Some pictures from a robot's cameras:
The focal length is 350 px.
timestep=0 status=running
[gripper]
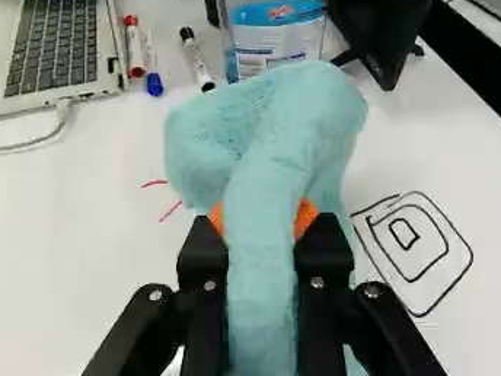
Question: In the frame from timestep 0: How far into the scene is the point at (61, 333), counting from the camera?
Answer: 28.5cm

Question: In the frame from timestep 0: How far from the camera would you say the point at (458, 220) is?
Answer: 31.7cm

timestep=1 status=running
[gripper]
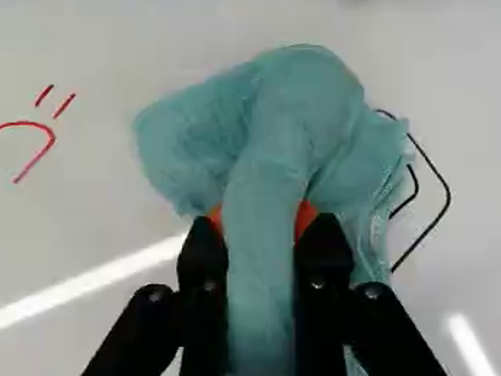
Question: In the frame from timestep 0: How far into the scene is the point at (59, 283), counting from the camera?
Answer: 30.4cm

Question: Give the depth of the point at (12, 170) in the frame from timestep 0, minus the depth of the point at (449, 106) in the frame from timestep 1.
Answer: 13.2cm

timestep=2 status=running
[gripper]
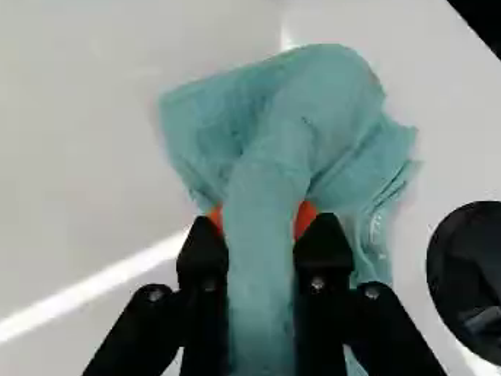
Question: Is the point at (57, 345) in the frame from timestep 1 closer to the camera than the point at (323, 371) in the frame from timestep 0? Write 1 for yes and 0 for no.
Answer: 0

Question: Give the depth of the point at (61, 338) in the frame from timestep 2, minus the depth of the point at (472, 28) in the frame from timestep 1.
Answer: -3.5cm

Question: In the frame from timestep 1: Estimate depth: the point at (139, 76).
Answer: 24.5cm

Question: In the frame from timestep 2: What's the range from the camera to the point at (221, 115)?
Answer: 20.0cm

